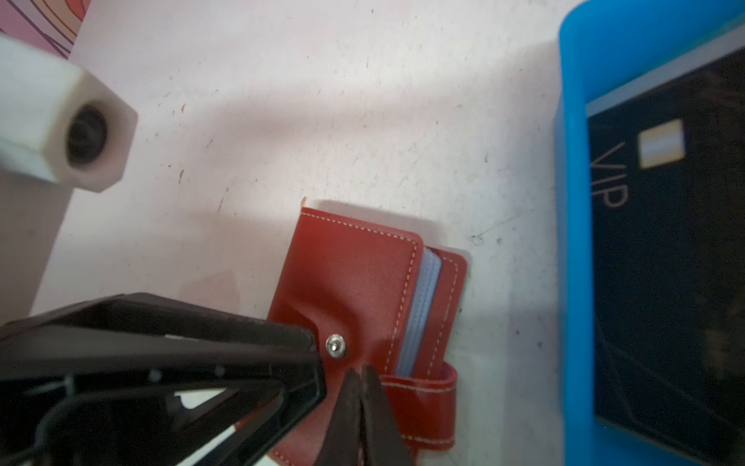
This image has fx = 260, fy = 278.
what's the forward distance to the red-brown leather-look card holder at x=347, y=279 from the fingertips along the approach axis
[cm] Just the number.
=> 3.2
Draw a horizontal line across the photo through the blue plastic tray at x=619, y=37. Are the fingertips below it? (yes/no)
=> yes
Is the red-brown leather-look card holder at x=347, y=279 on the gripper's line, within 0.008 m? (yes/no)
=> no
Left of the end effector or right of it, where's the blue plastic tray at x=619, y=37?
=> right
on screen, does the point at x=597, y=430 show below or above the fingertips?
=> below
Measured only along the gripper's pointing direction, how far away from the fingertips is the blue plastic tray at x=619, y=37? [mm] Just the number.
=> 33
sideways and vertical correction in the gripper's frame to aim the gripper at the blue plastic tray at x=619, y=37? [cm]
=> right 8.1; up 10.1
